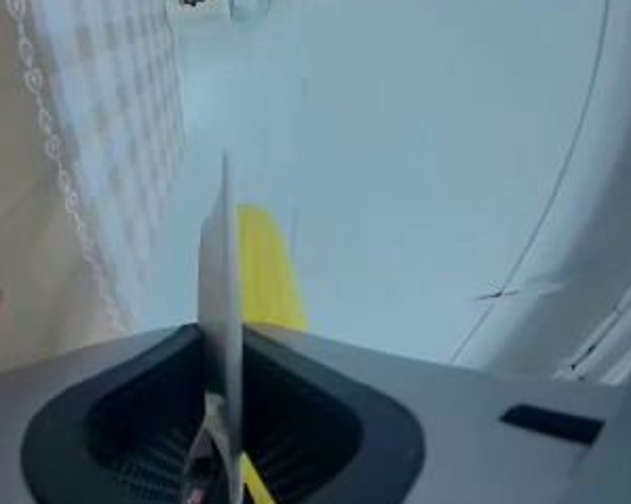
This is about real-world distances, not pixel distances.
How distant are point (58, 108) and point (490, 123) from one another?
1155 mm

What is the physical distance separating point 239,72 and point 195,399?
78.7cm

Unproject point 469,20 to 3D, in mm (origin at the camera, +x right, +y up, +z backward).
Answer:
(467, 586, -740)

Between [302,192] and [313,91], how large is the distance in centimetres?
32.1

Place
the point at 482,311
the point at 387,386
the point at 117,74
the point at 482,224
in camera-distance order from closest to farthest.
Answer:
the point at 387,386
the point at 117,74
the point at 482,224
the point at 482,311

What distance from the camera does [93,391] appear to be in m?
0.063

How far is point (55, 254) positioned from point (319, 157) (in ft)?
2.688

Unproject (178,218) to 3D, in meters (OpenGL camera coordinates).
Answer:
(-0.437, 0.099, -0.966)

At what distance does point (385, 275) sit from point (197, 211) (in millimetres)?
796

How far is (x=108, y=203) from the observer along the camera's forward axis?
10.86 inches

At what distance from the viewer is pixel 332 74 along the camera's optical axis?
0.764 m

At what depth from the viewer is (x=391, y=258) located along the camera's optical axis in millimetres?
1304

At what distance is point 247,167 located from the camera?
894 millimetres

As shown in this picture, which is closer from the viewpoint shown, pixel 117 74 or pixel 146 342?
pixel 146 342

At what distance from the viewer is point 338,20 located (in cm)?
67.0

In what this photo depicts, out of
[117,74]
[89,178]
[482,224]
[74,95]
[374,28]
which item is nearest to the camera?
[74,95]

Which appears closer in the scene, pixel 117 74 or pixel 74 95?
pixel 74 95

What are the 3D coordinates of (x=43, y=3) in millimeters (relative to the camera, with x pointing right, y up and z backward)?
(-180, 171, -121)

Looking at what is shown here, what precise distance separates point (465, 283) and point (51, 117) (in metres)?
1.665

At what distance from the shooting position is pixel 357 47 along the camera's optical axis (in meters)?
0.729

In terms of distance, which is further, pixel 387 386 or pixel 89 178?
pixel 89 178

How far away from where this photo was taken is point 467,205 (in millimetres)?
1202

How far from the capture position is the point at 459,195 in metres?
1.155
